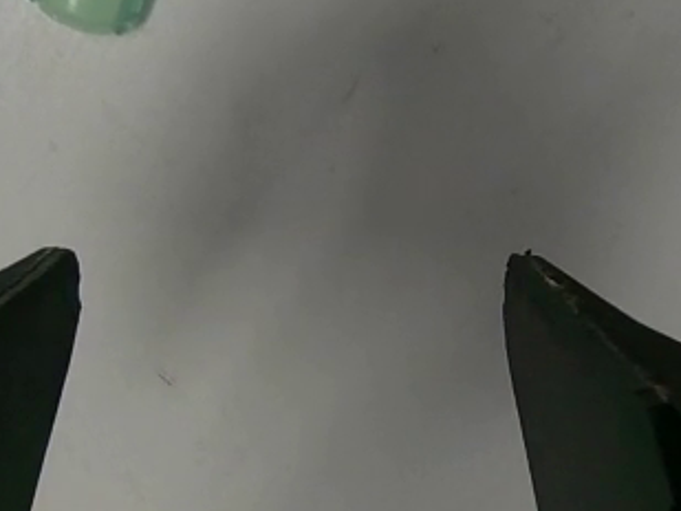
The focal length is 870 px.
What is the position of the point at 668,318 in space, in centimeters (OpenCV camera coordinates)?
(9.7, 1.8, 26.1)

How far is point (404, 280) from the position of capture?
25.1 cm

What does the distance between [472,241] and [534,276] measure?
4.50 inches

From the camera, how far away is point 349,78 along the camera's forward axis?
0.221 m

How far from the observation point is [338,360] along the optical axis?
10.32 inches

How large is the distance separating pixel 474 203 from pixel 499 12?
53mm

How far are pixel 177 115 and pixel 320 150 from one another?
0.039 metres

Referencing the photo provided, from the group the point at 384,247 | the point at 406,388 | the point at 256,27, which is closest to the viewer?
the point at 256,27

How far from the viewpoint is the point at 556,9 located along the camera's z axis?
0.709 feet

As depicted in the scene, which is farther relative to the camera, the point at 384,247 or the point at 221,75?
the point at 384,247

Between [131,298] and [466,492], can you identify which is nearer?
[131,298]

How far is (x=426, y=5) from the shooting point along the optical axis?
8.41 inches

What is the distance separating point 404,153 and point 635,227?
70mm

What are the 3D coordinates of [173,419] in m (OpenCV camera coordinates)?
(-0.051, 0.050, 0.269)

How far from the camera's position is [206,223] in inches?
9.41

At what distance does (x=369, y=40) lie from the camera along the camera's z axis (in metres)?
0.217

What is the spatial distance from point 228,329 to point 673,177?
133mm

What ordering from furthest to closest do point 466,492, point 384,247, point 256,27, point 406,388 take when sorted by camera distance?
point 466,492 → point 406,388 → point 384,247 → point 256,27

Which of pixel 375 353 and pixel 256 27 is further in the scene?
pixel 375 353

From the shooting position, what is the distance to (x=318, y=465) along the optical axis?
0.920 ft

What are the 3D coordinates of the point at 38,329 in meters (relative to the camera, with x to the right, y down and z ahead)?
(-0.046, 0.011, 0.131)

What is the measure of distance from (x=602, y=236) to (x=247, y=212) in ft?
0.329

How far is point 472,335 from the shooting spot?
0.855ft
